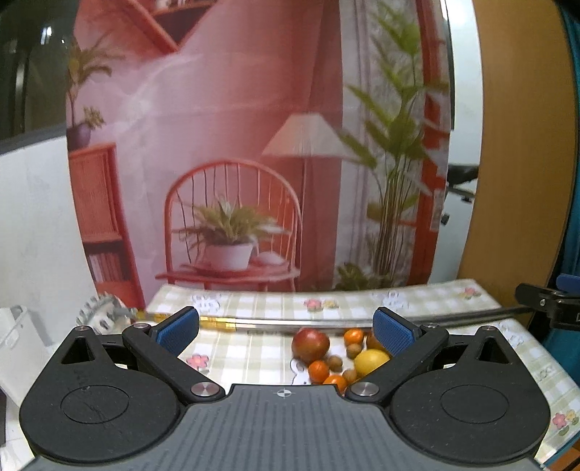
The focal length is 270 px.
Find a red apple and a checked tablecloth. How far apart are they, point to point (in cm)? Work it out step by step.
Red apple: pixel (311, 343), depth ≈ 44.1 cm
Checked tablecloth: pixel (254, 351), depth ≈ 47.9 cm
Gap in the image plane ≈ 10.7 cm
Depth gap = 47.9 - 44.1 = 3.8 cm
Total distance = sqrt(gap in the image plane^2 + depth gap^2) = sqrt(10.7^2 + 3.8^2) = 11.4 cm
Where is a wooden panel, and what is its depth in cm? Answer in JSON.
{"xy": [515, 181], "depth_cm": 51.9}
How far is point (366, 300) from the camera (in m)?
0.64
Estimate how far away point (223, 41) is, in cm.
56.4
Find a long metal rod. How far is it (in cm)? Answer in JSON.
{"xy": [326, 323], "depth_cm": 52.0}
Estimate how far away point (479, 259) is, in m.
0.67
